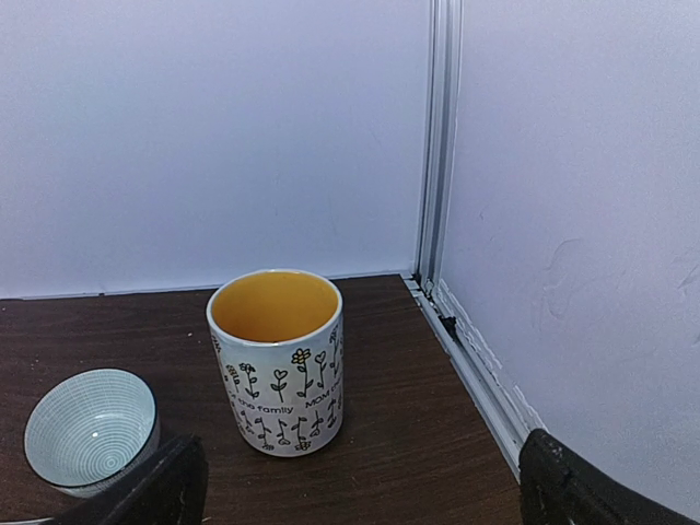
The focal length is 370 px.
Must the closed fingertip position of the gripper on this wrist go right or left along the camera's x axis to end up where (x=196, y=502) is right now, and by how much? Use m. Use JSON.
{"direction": "left", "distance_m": 0.046}

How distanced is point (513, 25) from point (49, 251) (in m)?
0.66

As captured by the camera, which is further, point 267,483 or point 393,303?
point 393,303

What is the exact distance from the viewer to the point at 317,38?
388 millimetres

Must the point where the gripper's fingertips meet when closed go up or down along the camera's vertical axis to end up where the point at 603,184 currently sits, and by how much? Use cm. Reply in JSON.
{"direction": "up", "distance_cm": 10.9}

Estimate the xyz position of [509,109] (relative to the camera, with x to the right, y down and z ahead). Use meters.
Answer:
(0.151, -0.148, 0.323)

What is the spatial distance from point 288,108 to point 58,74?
321 millimetres

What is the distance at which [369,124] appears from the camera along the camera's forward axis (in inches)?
17.48

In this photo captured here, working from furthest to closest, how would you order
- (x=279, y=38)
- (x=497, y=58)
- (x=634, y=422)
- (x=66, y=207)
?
(x=66, y=207)
(x=279, y=38)
(x=497, y=58)
(x=634, y=422)

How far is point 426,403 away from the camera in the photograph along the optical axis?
306mm

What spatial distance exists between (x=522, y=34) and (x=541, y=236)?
19.1cm

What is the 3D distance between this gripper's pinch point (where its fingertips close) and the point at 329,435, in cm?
18.3

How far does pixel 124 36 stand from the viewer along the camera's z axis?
33.5 cm

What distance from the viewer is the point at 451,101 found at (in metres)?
0.42

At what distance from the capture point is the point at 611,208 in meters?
0.22

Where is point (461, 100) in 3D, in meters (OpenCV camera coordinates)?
(0.128, -0.194, 0.410)

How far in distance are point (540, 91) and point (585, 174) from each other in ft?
0.29

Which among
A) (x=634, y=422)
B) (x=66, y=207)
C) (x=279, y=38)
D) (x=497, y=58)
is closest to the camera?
(x=634, y=422)

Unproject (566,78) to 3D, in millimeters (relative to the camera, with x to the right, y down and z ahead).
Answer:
(168, -145, 238)

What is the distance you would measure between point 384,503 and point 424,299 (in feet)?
0.94

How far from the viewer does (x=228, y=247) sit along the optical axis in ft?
1.57

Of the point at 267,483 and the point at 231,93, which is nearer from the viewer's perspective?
the point at 267,483

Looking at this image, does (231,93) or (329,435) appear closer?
(329,435)

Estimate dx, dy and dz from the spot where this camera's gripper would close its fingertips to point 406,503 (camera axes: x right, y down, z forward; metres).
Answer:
(0.034, 0.115, 0.127)

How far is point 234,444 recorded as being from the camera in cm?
25.9

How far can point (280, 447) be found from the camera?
239 millimetres

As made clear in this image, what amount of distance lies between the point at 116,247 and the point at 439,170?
0.45 metres
